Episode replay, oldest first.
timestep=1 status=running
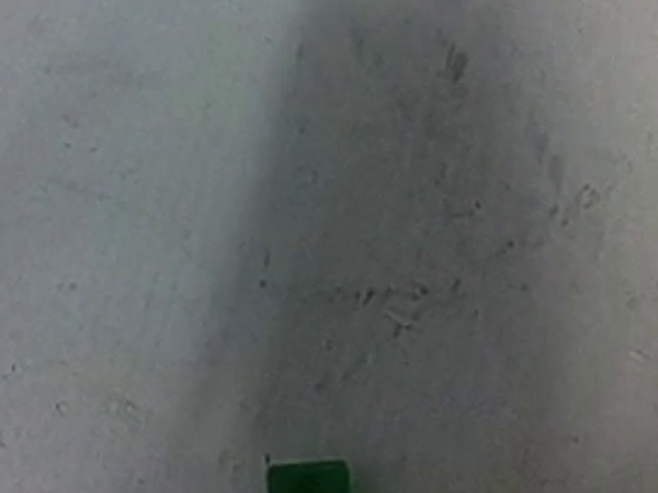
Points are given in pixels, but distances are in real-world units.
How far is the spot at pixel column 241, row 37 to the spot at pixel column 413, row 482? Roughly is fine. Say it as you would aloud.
Eight centimetres
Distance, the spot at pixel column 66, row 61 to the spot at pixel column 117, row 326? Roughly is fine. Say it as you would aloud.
Five centimetres
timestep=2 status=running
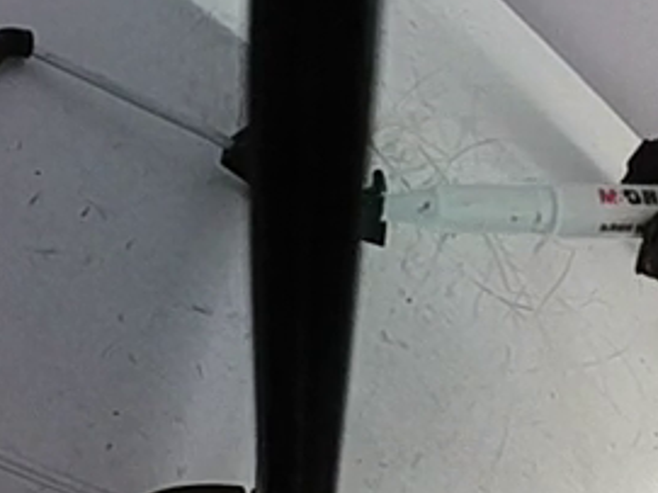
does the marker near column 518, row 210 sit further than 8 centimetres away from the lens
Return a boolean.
True
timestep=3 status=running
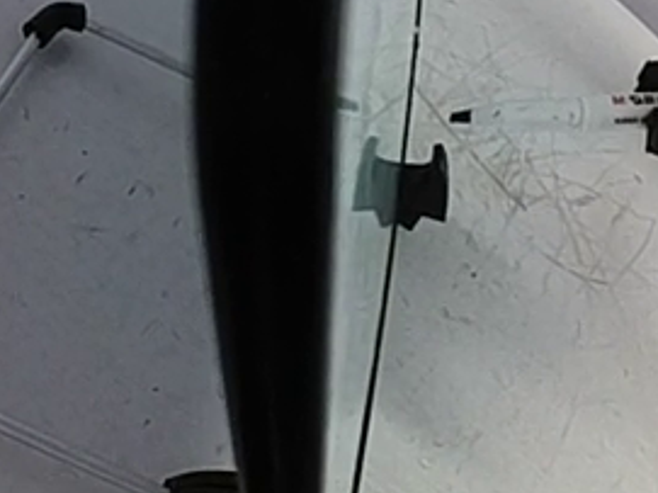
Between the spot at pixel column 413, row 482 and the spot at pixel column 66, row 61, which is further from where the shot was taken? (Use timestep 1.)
The spot at pixel column 66, row 61
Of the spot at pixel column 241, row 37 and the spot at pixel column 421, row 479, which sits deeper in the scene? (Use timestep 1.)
The spot at pixel column 241, row 37
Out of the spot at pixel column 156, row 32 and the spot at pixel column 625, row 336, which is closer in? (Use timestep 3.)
The spot at pixel column 156, row 32
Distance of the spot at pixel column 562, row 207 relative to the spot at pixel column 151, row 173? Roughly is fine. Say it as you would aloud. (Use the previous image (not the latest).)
Twenty centimetres
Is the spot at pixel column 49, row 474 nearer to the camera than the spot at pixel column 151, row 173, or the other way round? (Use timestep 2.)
The spot at pixel column 49, row 474
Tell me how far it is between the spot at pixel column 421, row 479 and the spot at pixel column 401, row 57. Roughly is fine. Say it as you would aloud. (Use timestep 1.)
Six centimetres
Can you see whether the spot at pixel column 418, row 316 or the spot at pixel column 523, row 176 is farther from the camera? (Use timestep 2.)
The spot at pixel column 523, row 176
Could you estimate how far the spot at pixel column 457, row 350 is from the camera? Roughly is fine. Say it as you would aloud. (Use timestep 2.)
Thirty-six centimetres
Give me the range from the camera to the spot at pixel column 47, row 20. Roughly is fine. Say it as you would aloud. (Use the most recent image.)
Twenty-eight centimetres
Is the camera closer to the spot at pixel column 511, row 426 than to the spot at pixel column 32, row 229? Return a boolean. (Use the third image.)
False
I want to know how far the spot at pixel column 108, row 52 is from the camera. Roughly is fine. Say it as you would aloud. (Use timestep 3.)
Thirty centimetres
